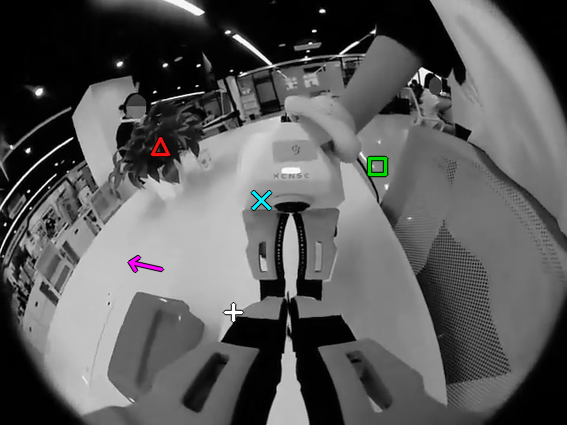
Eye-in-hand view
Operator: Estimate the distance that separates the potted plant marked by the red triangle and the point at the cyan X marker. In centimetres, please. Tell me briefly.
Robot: Just about 50.9 centimetres.
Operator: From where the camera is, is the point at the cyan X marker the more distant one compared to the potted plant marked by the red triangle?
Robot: No
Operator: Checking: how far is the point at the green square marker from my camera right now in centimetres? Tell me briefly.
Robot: About 234.0 centimetres from the camera.
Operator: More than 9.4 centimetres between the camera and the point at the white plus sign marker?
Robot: Yes
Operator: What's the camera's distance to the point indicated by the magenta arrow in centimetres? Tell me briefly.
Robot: Close to 34.7 centimetres.
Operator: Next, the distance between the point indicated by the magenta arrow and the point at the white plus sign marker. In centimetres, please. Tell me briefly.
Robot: That's roughly 36.0 centimetres.
